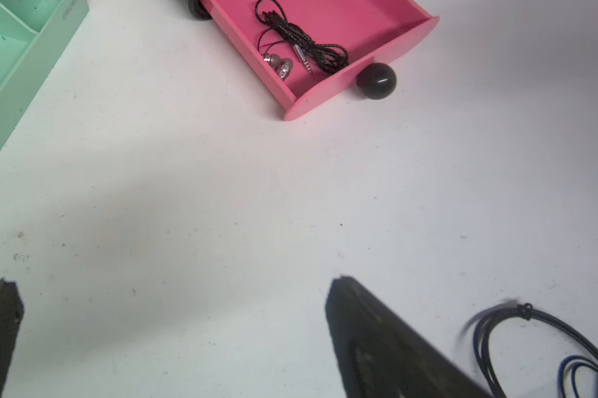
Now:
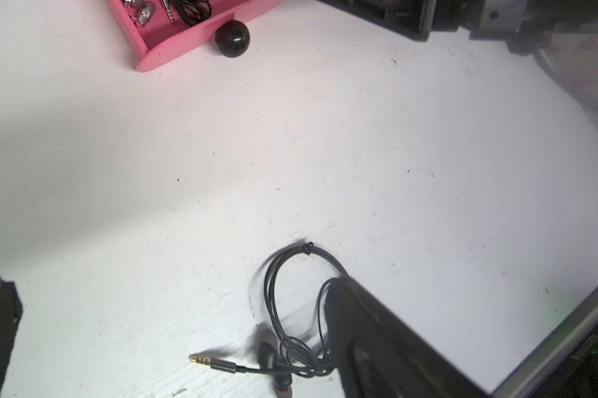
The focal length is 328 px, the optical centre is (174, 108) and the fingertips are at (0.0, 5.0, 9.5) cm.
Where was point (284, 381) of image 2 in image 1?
out of view
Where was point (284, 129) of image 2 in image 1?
[454, 170]
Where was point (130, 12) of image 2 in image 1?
[272, 68]
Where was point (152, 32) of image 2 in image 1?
[293, 84]
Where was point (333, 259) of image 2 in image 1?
[571, 330]
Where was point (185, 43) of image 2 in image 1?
[328, 89]
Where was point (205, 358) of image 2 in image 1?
out of view
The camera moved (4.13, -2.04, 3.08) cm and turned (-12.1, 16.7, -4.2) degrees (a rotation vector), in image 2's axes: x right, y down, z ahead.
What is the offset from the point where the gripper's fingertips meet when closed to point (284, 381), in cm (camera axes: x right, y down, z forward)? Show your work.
Match in image 1: out of view, so can't triangulate
Depth by eye ≈ 22.1 cm
Right of the camera ≈ 7.5 cm
Down from the camera ≈ 17.3 cm
Offset = (right, down, depth) − fingertips = (7.5, 17.3, 22.1) − (0.0, 5.0, 9.5) = (7.5, 12.3, 12.6) cm
Between the fingers? no
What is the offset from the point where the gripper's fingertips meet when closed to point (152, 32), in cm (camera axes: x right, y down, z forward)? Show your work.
Match in image 1: (293, 84)
Lens distortion: small
Corrected for the turn = (293, 84) rotated by (12.1, -16.7, 4.2) degrees = (198, 21)
Parallax in x = 198 − 152 = 46 px
Pixels from centre = 198 − 174 = 24 px
Depth = (focal length × move right − pixels from centre × move ahead) ÷ parallax = (328 × 4.13 − 24 × 3.08) ÷ 46 = (1354.64 − 73.92) ÷ 46 = 1280.72 ÷ 46 = 27.8 cm
Right of the camera ≈ -1.9 cm
Down from the camera ≈ -6.1 cm
Offset = (right, down, depth) − fingertips = (-1.9, -6.1, 27.8) − (0.0, 5.0, 9.5) = (-1.9, -11.1, 18.3) cm
Between the fingers? no
